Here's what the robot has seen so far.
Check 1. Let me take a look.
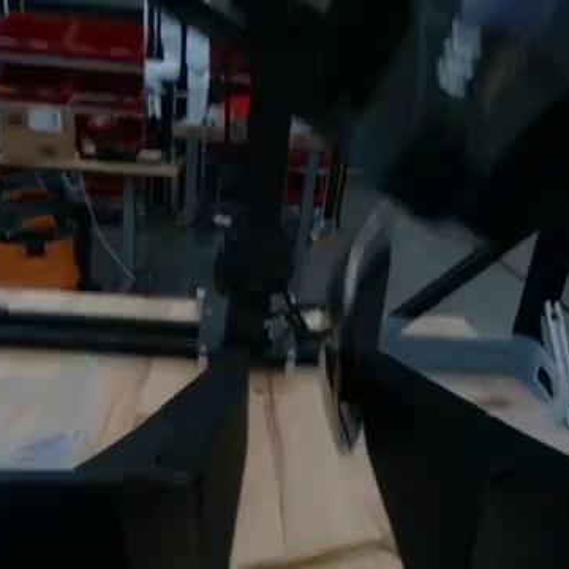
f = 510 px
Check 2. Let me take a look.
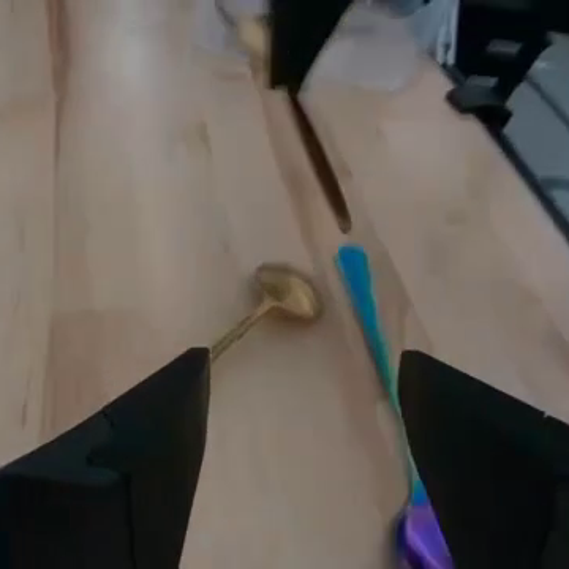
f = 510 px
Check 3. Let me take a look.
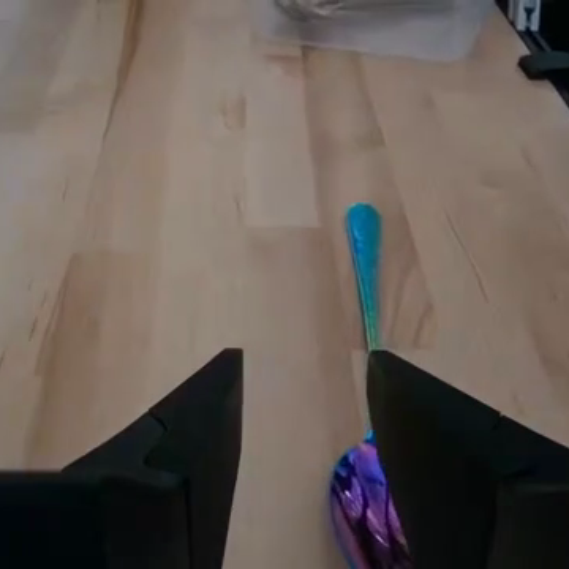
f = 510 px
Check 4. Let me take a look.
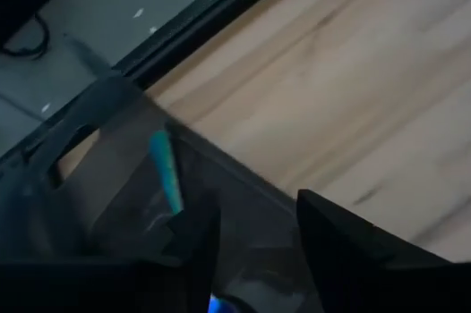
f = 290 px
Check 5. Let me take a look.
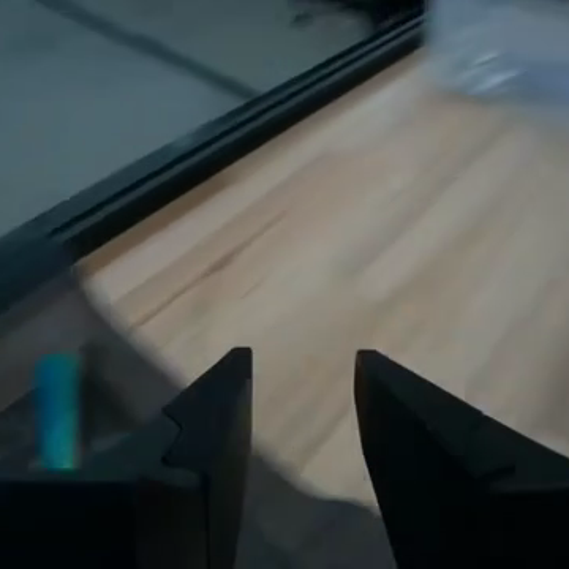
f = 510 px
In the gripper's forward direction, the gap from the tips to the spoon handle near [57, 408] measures 4 inches.
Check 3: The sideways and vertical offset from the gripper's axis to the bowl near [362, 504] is 1 inch to the right and 3 inches down.
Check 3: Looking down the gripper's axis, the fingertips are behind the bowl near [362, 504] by 2 inches.
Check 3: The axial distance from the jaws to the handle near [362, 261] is 7 inches.
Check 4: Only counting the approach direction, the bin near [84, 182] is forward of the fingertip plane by 6 inches.
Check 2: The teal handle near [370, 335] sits 6 inches from the gripper's fingertips.
